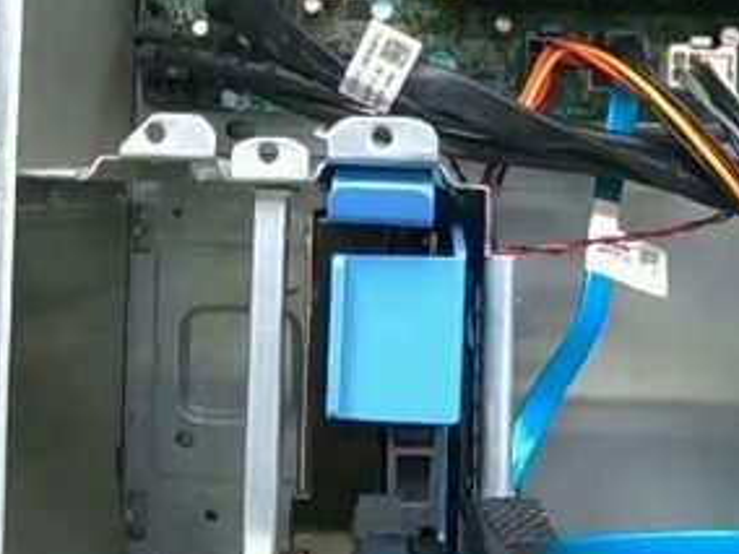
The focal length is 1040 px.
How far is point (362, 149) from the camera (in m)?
0.162
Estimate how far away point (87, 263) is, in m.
0.275
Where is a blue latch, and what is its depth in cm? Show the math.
Location: (394, 305)
Opposite edges: (392, 426), (398, 257)
Size in pixels = √((398 − 392)² + (426 − 257)²) = 169 px
True size ≈ 2.6 cm
Distance = focal length × true size ÷ size in pixels = 1040 × 2.6 ÷ 169 = 16.0 cm
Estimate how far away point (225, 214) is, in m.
0.320
